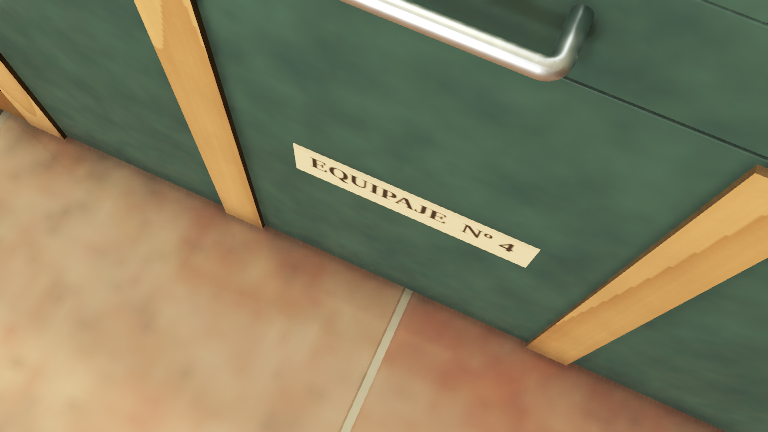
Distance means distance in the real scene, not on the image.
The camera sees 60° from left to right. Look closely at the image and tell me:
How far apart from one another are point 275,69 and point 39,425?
36.0cm

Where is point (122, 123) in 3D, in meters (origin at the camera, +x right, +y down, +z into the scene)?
(-0.199, -0.070, 0.509)

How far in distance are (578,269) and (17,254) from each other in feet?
1.489

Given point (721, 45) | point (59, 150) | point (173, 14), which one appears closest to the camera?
point (721, 45)

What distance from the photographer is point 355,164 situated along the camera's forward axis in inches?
15.57

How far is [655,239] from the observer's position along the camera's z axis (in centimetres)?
32.4

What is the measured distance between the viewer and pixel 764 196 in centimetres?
25.4

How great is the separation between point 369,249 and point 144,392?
0.688 ft

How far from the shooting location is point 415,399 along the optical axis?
536 millimetres

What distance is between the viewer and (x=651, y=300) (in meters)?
0.376

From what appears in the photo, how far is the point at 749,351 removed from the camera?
389 mm

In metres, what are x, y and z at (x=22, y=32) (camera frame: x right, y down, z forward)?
(-0.235, -0.119, 0.436)

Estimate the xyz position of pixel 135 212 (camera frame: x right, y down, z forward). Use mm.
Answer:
(-215, -3, 582)

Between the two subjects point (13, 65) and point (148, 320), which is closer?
point (13, 65)

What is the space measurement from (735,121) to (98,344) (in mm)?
485

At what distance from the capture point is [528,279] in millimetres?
437

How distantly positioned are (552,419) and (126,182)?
0.413 metres

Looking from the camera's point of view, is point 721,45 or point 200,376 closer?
point 721,45

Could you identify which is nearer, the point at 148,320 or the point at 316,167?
the point at 316,167

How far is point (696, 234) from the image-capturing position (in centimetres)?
29.7

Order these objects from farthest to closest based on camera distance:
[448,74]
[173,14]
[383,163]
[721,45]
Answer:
[383,163], [173,14], [448,74], [721,45]

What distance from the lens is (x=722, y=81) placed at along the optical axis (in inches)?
8.62

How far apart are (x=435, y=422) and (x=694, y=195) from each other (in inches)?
12.46
